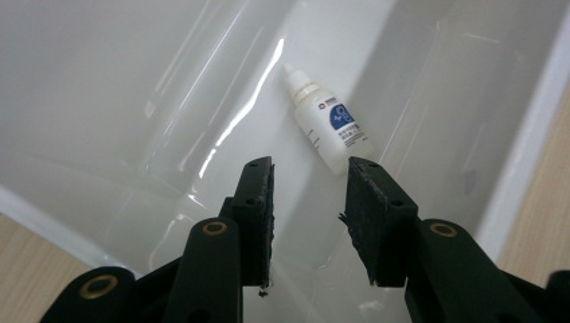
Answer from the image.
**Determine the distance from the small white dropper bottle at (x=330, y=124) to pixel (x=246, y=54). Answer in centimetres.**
8.9 centimetres.

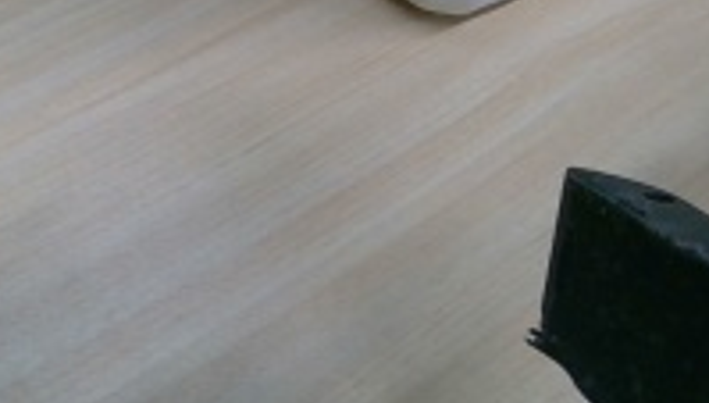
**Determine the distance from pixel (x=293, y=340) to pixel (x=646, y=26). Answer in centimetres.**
12.3 centimetres.

